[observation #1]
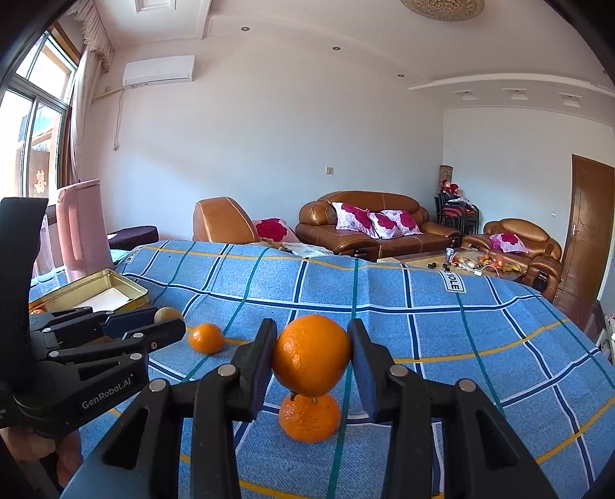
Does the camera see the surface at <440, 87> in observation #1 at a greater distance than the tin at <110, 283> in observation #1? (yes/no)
yes
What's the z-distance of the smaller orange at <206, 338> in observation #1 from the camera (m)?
approx. 0.23 metres
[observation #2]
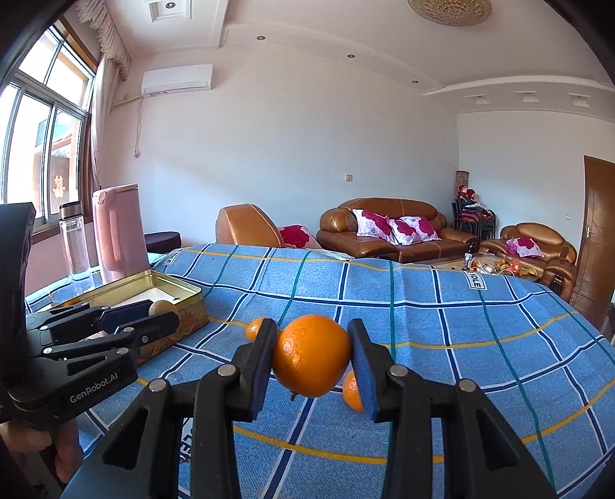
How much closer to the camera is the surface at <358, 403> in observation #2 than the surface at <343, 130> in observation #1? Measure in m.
2.52 metres
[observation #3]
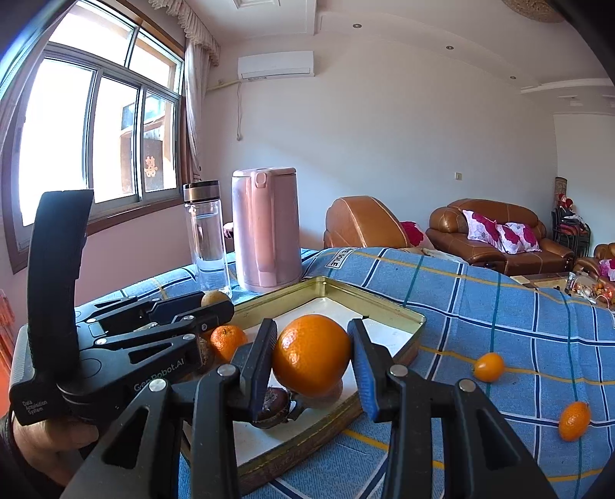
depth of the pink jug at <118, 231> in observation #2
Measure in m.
approx. 0.37 metres
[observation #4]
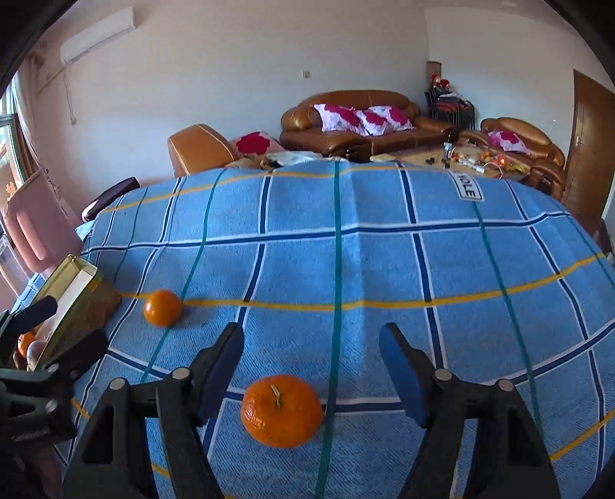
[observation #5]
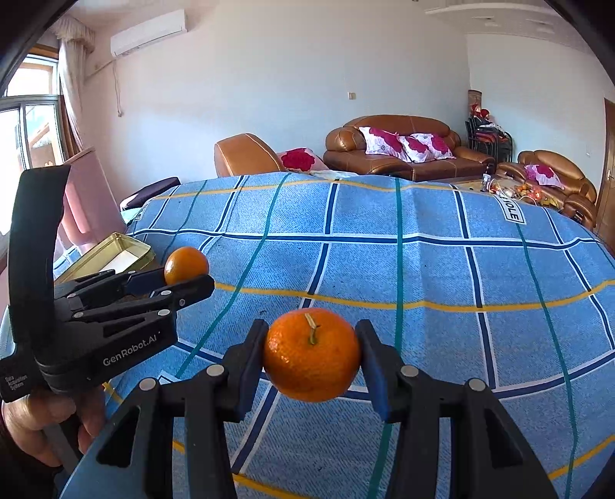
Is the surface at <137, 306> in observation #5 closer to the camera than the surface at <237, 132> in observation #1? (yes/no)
yes
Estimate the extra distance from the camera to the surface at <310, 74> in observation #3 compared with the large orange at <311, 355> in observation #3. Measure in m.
approx. 1.79 metres
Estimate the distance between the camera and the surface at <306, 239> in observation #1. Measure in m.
approx. 2.44 metres
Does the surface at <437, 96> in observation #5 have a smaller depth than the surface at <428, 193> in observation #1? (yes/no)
yes
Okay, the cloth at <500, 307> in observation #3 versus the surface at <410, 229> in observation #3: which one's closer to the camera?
the cloth at <500, 307> in observation #3
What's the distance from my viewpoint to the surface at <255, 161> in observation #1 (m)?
approx. 2.37 metres
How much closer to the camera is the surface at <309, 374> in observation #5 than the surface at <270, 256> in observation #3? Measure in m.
0.28 metres
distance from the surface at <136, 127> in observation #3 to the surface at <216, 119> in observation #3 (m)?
approx. 1.13 metres
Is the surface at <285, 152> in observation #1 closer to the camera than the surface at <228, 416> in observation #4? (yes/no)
no
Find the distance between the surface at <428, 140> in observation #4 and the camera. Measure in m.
approx. 2.16 metres
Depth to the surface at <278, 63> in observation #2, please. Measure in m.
approx. 2.03 metres
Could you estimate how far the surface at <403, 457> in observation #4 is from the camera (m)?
approx. 0.10 metres
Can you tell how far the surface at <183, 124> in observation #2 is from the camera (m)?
approx. 1.91 metres
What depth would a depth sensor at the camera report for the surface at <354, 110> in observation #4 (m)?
approx. 2.03 metres
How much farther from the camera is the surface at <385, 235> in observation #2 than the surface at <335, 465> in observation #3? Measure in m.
2.20 metres
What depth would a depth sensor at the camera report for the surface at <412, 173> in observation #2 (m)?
approx. 3.20 metres
